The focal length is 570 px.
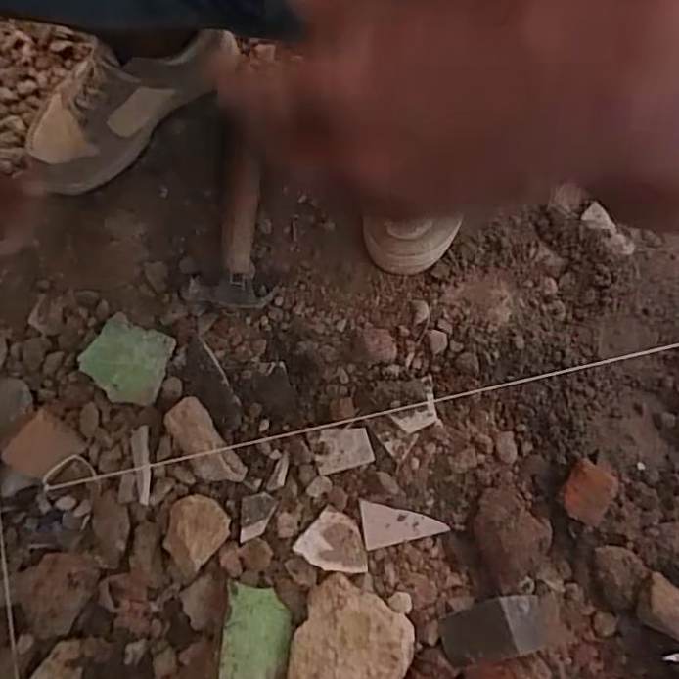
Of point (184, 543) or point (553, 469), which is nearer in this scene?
point (184, 543)

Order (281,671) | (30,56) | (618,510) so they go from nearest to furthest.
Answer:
1. (281,671)
2. (618,510)
3. (30,56)

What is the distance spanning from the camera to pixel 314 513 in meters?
0.562

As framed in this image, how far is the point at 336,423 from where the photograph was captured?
56.5 centimetres

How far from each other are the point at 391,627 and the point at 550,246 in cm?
42.4

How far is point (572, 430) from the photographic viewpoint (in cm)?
58.2

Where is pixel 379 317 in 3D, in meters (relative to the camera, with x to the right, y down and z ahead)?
(0.041, -0.023, 0.598)

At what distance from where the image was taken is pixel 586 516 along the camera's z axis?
1.796ft

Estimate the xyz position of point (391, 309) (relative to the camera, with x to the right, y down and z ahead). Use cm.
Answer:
(5.5, -3.1, 59.9)

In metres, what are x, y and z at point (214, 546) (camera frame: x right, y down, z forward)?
(-0.114, 0.189, 0.525)

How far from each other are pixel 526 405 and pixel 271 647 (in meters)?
0.335

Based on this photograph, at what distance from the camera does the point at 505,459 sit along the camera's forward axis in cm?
57.8

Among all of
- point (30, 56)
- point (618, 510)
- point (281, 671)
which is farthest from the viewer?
point (30, 56)

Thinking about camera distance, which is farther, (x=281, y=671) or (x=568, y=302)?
(x=568, y=302)

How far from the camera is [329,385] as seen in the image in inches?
22.82

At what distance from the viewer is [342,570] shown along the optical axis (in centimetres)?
53.7

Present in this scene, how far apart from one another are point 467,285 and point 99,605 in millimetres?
477

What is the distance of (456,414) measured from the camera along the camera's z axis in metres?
0.582

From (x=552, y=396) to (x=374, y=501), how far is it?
212mm

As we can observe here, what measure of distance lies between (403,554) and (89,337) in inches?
14.99

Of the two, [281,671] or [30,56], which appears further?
[30,56]

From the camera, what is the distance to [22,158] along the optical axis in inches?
25.00

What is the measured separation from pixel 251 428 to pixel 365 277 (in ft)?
0.640
